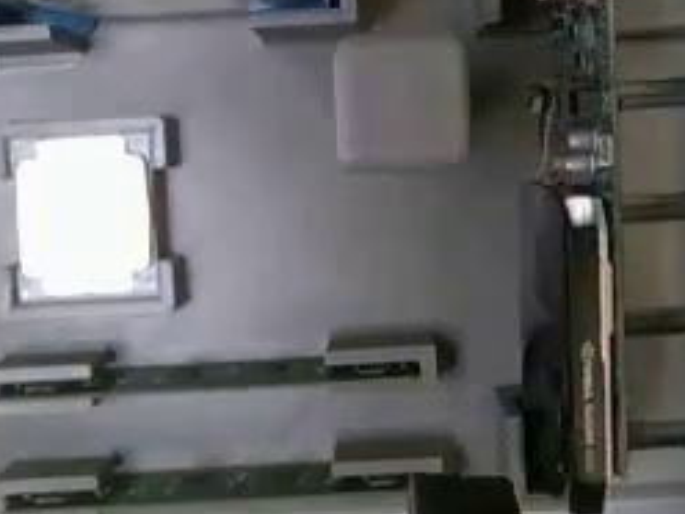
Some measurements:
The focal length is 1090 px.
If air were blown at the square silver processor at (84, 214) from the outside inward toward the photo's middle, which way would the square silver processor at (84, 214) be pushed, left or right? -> right
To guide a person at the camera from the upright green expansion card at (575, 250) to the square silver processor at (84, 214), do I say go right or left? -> left
